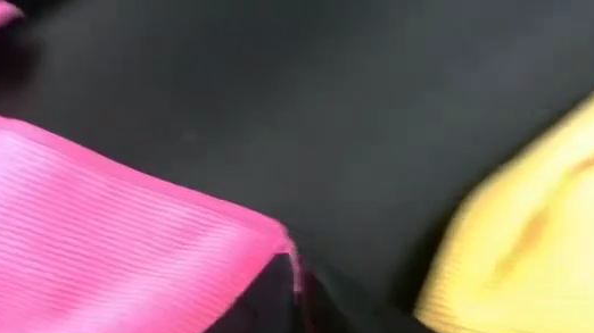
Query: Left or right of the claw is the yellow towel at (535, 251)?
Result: Right
